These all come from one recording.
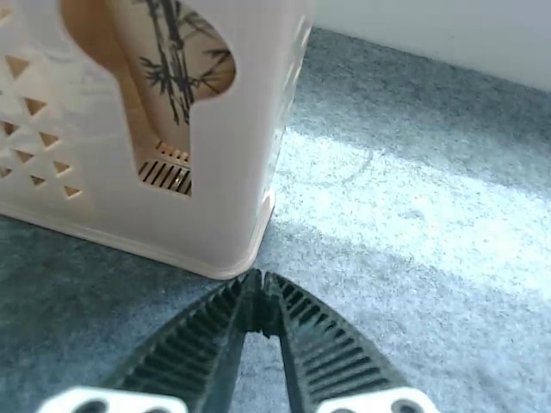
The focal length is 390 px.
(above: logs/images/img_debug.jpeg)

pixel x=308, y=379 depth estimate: 8.1 cm
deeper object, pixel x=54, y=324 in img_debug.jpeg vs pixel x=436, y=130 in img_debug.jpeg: pixel x=436, y=130 in img_debug.jpeg
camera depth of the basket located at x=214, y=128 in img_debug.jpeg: 12.0 cm
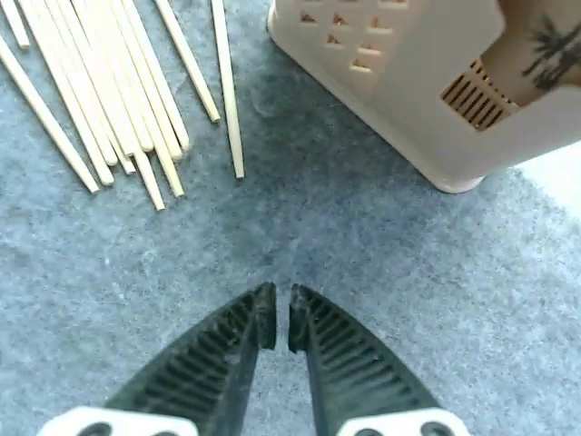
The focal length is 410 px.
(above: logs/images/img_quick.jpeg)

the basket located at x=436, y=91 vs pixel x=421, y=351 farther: pixel x=421, y=351
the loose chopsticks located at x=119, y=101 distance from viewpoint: 19.9 cm
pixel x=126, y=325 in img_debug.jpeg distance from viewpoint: 17.0 cm
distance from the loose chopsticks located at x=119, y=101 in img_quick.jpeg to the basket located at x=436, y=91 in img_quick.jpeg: 14.6 cm
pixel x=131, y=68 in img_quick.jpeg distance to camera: 20.2 cm
